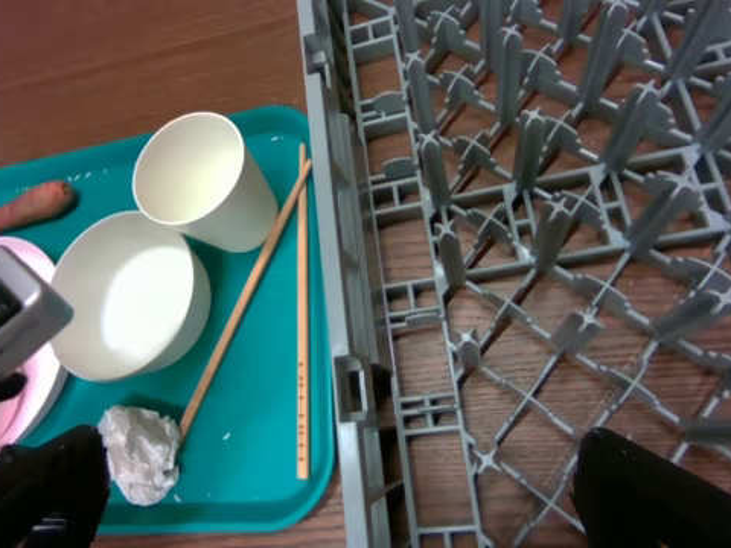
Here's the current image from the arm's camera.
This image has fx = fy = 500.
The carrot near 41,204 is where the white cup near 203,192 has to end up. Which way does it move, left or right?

left

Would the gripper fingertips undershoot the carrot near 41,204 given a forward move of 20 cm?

Yes.

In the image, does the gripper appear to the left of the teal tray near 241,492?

No.

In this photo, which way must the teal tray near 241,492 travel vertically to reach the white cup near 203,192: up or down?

up

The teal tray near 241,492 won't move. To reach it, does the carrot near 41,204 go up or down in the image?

down

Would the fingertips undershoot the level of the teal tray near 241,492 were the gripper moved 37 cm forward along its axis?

No.

